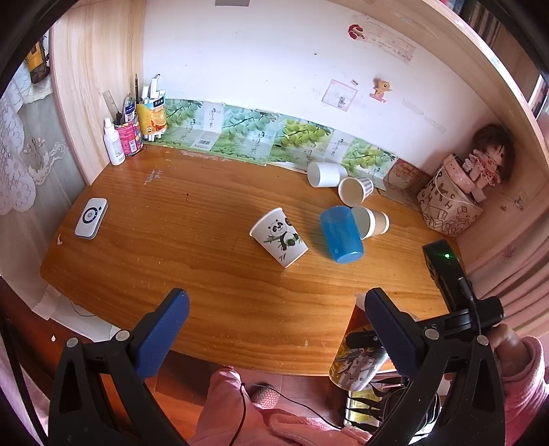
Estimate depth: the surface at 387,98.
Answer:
39.9 cm from the camera.
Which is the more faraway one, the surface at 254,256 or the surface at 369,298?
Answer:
The surface at 254,256 is the more distant one.
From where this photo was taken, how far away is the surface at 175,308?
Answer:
9.2 cm.
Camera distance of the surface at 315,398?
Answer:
Looks like 78.9 cm.
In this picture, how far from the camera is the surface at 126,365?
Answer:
The camera is 4.8 cm from the surface at 126,365.
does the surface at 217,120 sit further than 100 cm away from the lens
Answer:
no
